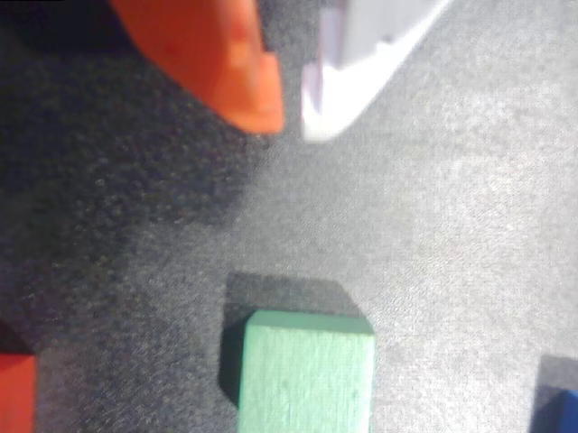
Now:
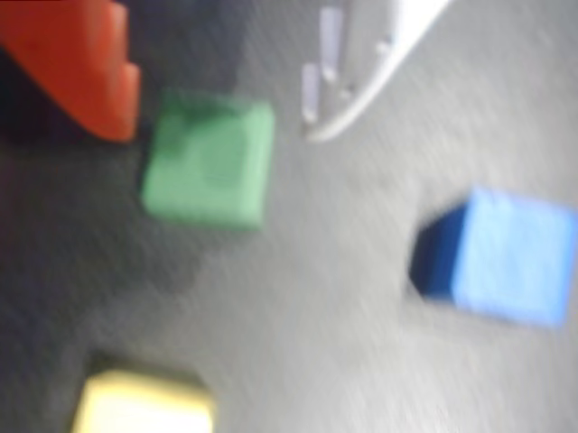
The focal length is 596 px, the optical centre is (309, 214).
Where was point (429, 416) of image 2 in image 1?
out of view
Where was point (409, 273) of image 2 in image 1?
out of view
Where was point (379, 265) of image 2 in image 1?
out of view
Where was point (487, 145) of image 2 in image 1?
[555, 337]
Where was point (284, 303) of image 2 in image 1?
out of view
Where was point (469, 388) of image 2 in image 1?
out of view
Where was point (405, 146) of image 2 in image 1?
[486, 343]
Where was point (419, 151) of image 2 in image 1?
[498, 346]
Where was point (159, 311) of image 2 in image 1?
out of view
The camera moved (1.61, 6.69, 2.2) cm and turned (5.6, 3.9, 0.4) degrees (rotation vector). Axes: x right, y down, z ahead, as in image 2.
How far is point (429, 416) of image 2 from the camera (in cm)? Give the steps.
Match in image 1: out of view, so can't triangulate
Depth ≈ 12.6 cm
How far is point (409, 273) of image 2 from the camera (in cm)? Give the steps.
Match in image 1: out of view, so can't triangulate
Depth ≈ 13.2 cm
